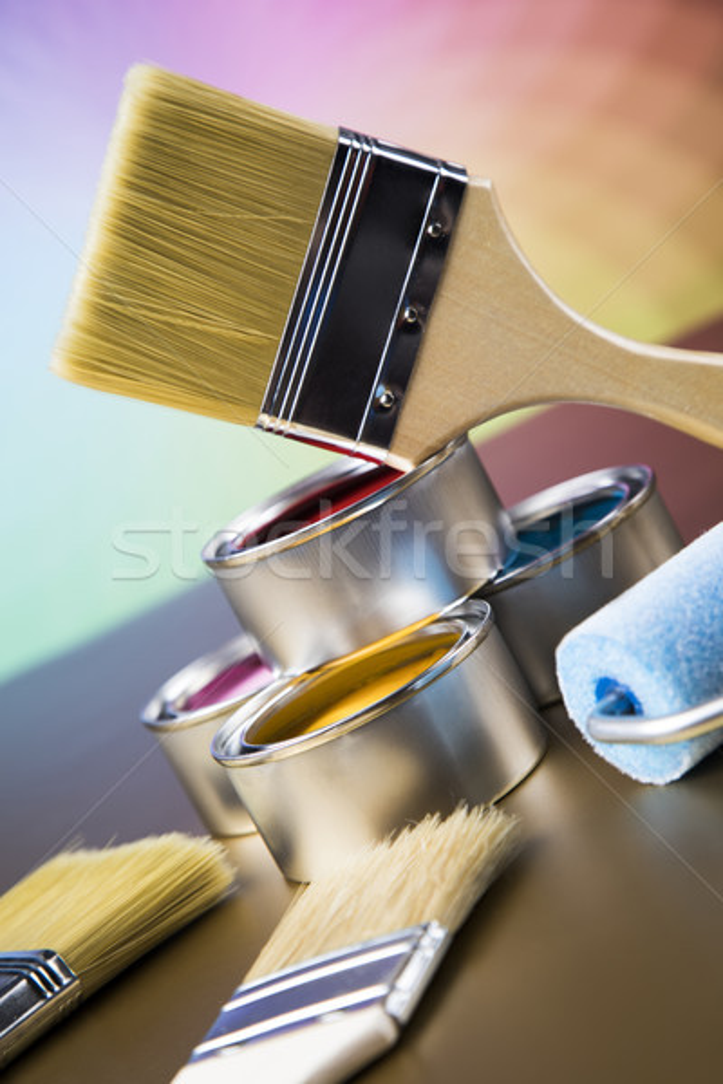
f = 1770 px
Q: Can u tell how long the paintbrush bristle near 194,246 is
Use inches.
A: 3.0 inches
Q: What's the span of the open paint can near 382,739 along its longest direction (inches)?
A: 2.9 inches
